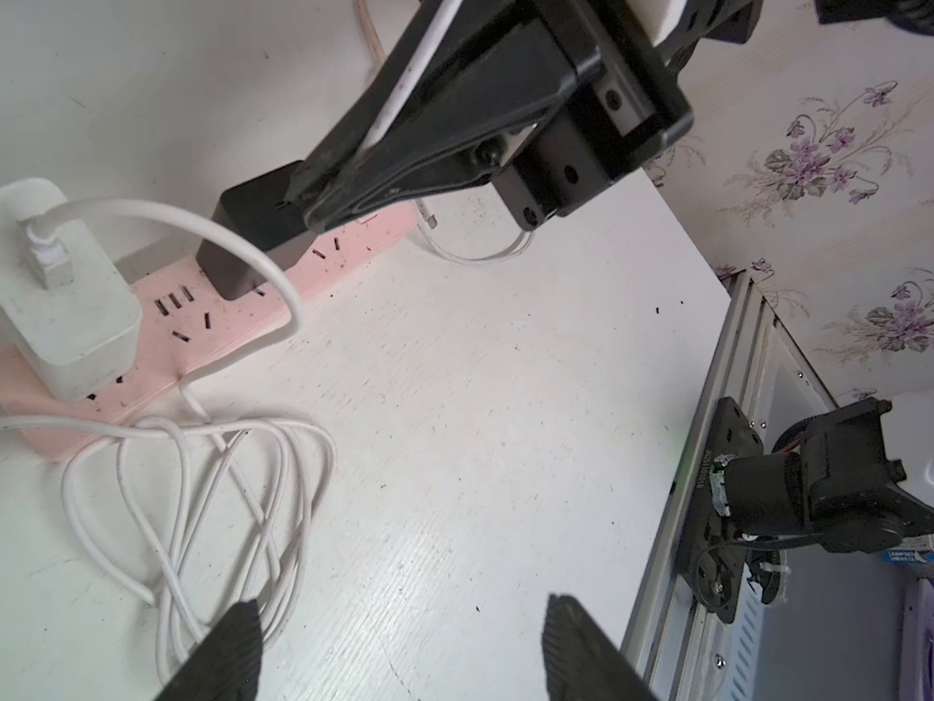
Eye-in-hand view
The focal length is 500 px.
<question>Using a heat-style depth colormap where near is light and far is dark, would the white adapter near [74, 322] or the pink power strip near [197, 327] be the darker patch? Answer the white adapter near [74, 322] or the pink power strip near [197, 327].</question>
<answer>the pink power strip</answer>
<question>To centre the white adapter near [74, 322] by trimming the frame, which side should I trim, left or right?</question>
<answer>right</answer>
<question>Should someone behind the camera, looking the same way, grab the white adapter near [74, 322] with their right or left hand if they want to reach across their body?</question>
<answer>right</answer>
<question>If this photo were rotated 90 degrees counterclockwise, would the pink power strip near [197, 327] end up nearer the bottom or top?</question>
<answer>bottom</answer>
